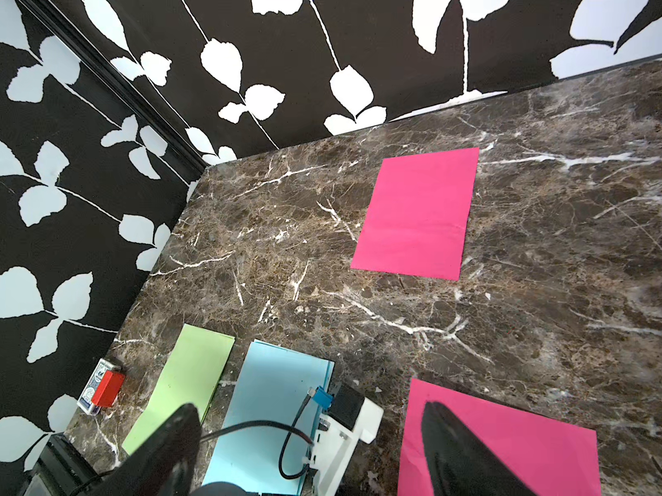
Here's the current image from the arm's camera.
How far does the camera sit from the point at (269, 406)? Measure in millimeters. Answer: 378
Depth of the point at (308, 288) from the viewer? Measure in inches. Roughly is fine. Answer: 18
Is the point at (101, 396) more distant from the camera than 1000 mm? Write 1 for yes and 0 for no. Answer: 0
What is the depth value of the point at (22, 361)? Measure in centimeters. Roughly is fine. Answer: 51
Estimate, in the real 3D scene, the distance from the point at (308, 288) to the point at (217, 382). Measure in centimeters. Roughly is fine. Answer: 20
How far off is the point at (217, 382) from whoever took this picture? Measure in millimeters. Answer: 430
